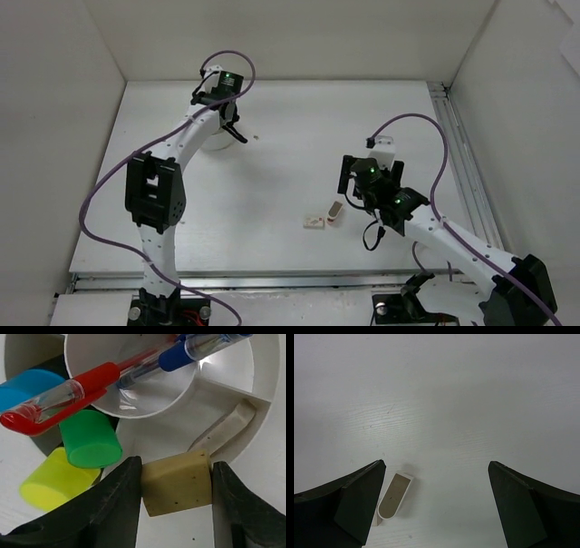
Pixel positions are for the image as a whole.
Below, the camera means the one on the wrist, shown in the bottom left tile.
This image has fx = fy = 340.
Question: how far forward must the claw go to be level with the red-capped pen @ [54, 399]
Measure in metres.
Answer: 0.007 metres

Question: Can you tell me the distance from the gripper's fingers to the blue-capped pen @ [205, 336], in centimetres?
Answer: 5.7 centimetres

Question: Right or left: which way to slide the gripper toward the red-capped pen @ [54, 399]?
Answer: Left

